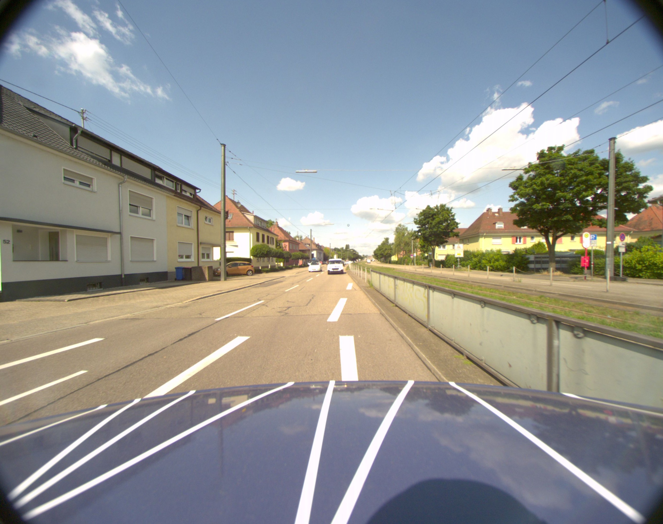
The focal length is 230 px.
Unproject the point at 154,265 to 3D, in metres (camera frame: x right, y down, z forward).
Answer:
(-12.53, 0.04, 16.33)

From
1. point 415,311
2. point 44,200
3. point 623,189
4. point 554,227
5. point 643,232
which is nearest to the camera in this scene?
point 415,311

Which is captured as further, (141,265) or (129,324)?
(141,265)

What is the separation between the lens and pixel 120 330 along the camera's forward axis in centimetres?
621

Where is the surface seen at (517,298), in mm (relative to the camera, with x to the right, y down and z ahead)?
(8430, 1543, 10646)

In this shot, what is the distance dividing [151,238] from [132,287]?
3.54m

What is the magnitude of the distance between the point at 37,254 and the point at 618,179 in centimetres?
3899

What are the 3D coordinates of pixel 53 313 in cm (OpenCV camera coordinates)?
(-966, 169, 807)

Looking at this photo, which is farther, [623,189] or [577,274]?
[577,274]

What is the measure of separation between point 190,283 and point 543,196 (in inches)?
1141

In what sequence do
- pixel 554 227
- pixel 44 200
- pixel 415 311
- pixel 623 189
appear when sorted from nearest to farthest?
1. pixel 415 311
2. pixel 44 200
3. pixel 623 189
4. pixel 554 227

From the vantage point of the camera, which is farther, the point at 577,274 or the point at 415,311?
the point at 577,274

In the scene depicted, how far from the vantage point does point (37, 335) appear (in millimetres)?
5905

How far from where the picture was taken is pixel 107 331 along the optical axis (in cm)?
613

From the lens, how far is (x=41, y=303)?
30.7 feet

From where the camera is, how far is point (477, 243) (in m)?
44.0

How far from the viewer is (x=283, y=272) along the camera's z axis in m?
32.8

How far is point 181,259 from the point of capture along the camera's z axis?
1992 cm

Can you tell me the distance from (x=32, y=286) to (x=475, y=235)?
5300 centimetres

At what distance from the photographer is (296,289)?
45.3 ft

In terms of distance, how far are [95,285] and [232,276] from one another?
11.6 m

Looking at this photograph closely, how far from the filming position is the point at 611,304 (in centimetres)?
832

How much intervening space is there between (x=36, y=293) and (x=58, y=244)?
9.10ft
